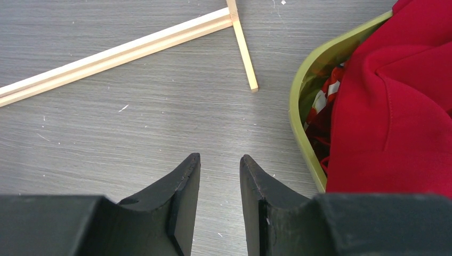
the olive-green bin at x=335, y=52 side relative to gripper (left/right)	right
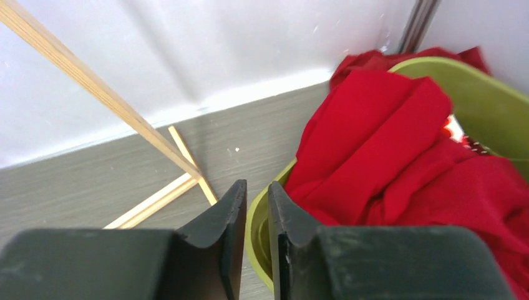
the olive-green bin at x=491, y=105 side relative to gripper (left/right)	right
